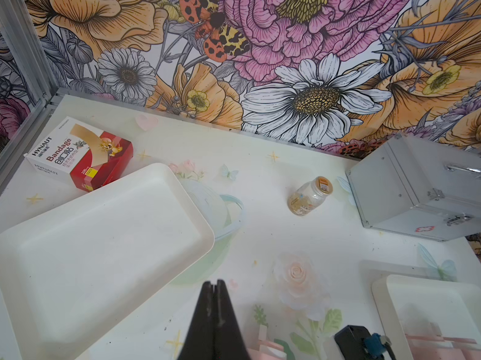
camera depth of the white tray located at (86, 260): 32.2cm.
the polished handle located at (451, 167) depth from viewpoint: 43.6cm.
